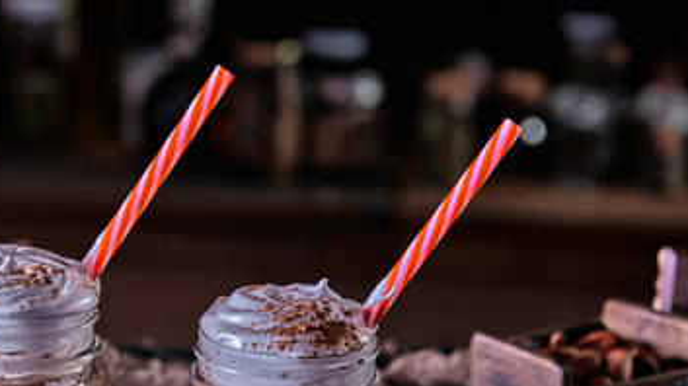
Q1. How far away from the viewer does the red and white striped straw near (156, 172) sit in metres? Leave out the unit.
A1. 0.96

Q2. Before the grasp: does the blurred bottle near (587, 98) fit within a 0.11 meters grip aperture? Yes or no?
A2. Yes.

